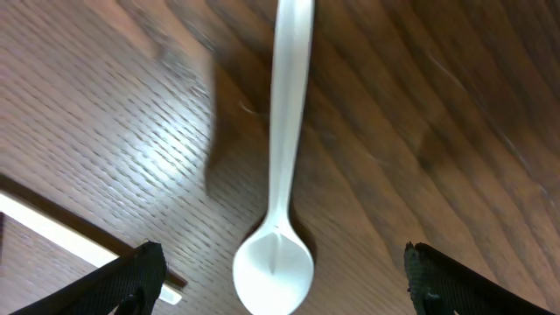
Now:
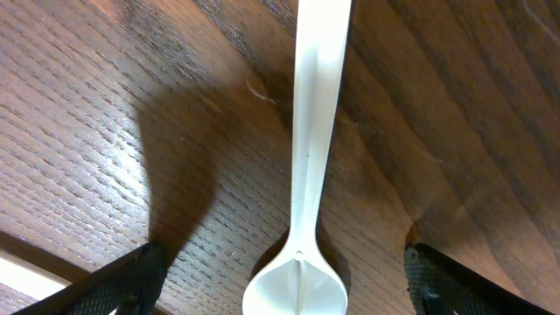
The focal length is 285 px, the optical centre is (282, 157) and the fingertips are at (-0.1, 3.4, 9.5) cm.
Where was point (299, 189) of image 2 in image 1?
[276, 177]
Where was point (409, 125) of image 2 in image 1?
[355, 134]
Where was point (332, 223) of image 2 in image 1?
[301, 206]
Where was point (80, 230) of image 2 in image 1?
[114, 205]
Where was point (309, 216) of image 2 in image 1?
[283, 197]
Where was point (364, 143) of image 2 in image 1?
[323, 146]
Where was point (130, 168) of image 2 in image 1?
[155, 159]
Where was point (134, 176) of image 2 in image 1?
[157, 165]
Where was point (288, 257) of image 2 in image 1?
[267, 231]
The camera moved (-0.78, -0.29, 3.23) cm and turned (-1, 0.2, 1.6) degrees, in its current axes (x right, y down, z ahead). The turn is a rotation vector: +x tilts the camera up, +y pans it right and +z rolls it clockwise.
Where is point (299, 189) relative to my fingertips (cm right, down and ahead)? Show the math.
Match in image 1: (276, 177)
Lens distortion: small
Without the rotation = (276, 177) rotated by (1, -0.2, -1.6) degrees = (276, 172)
Disparity in x = 276 - 299 = -23 px
Pixels from centre = 276 - 282 = -6 px
Depth = (focal length * move right - pixels from centre * move ahead) / disparity = (285 * (-0.78) - (-6) * 3.23) / (-23) = (-222.3 - (-19.38)) / (-23) = -202.92 / (-23) = 8.8 cm
Right of the camera = (x - centre x) * depth / focal length = (299 - 282) * 8.8 / 285 = 0.5 cm
Down from the camera = (y - centre y) * depth / focal length = (189 - 157) * 8.8 / 285 = 1.0 cm
From the fingertips = (right, down, depth) - fingertips = (0.5, 1.0, 8.8) - (-0.1, 3.4, 9.5) = (0.6, -2.4, -0.7) cm
Between the fingers? no
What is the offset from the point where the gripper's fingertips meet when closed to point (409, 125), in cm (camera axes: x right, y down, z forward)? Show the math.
Match in image 1: (355, 134)
Lens distortion: small
Without the rotation = (355, 134) rotated by (1, -0.2, -1.6) degrees = (353, 127)
Disparity in x = 353 - 409 = -56 px
Pixels from centre = 353 - 282 = 71 px
Depth = (focal length * move right - pixels from centre * move ahead) / disparity = (285 * (-0.78) - 71 * 3.23) / (-56) = (-222.3 - 229.33) / (-56) = -451.63 / (-56) = 8.1 cm
Right of the camera = (x - centre x) * depth / focal length = (409 - 282) * 8.1 / 285 = 3.6 cm
Down from the camera = (y - centre y) * depth / focal length = (125 - 157) * 8.1 / 285 = -0.9 cm
From the fingertips = (right, down, depth) - fingertips = (3.6, -0.9, 8.1) - (-0.1, 3.4, 9.5) = (3.7, -4.3, -1.4) cm
Between the fingers? no
